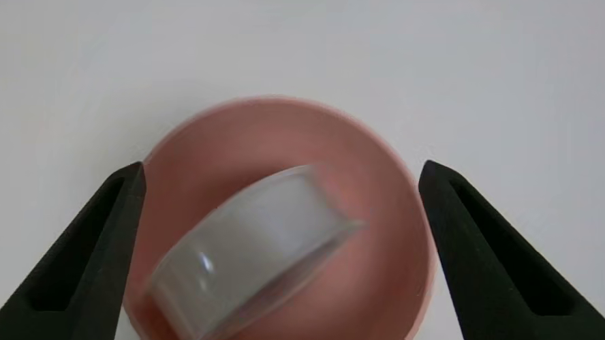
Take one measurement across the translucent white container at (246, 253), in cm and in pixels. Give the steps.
Actual size ≈ 9.2 cm
Edge pixels: (169, 321), (327, 192)
Size in pixels = √((327 - 169)² + (321 - 192)²) = 204 px
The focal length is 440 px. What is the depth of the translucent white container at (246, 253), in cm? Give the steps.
Depth = focal length × actual size / size in pixels = 440 × 9.2 / 204 = 19.8 cm
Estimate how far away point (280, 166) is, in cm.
26.2
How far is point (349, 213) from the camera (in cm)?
26.3
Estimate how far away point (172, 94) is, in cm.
32.3
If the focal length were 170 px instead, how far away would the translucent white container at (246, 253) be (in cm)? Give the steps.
Depth = focal length × actual size / size in pixels = 170 × 9.2 / 204 = 7.7 cm
